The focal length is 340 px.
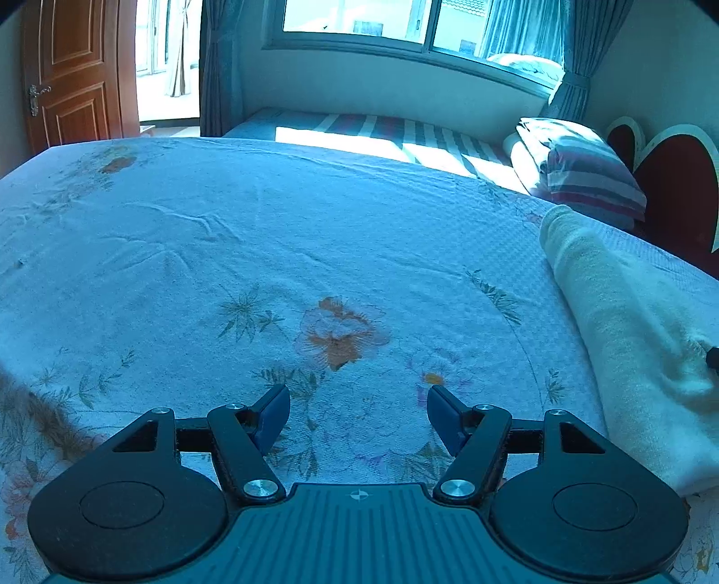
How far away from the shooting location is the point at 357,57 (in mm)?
1389

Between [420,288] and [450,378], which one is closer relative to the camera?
[450,378]

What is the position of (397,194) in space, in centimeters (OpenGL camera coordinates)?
(4.1, 12.7, -35.6)

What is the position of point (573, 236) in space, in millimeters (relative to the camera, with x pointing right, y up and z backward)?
(188, 64, -248)

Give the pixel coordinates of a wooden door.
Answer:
(74,72)

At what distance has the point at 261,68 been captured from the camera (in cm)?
142.8

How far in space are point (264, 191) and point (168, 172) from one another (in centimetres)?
14.7

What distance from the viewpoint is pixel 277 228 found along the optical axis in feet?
0.899

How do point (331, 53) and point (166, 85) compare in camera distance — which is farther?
point (166, 85)

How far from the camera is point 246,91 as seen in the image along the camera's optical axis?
151.5cm

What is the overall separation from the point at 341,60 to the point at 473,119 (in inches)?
30.66

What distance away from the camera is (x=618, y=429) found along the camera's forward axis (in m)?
0.154

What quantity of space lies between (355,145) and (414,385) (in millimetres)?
1247

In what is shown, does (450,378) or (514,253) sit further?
(514,253)

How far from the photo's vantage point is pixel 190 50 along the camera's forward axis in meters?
2.260

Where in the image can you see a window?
[382,22]

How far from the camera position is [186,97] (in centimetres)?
259.8

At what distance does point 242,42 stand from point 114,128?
1107 mm

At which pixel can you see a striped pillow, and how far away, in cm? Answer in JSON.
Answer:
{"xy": [584, 170], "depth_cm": 97.7}

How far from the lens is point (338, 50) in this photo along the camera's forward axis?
136.6cm
